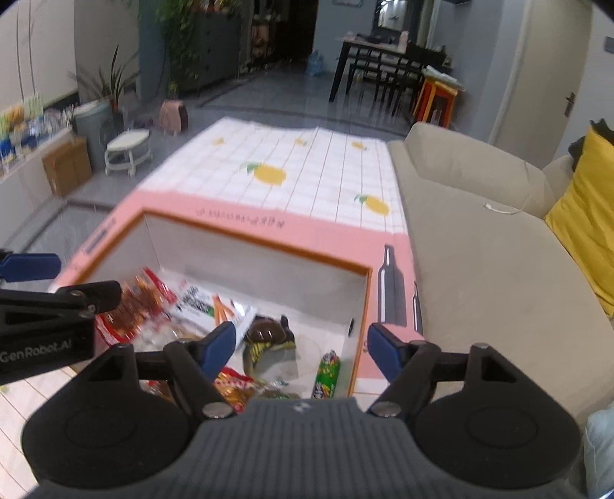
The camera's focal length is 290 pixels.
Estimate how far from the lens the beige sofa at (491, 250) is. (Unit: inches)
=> The beige sofa at (491, 250) lies at roughly 21 inches from the camera.
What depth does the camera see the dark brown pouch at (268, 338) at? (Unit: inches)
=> From the viewpoint of this photo, the dark brown pouch at (268, 338) is 12 inches away.
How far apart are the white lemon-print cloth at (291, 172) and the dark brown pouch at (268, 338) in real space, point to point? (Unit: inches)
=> Measured point to point, the white lemon-print cloth at (291, 172) and the dark brown pouch at (268, 338) are 17 inches apart.
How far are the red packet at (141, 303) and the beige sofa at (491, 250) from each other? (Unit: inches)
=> The distance from the red packet at (141, 303) to the beige sofa at (491, 250) is 25 inches.
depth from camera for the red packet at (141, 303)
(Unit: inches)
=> The red packet at (141, 303) is at a depth of 12 inches.
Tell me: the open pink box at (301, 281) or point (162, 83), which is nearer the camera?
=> Of the open pink box at (301, 281) and point (162, 83), the camera is closer to the open pink box at (301, 281).
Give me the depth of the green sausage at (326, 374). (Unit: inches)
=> The range from the camera to the green sausage at (326, 374) is 12 inches.
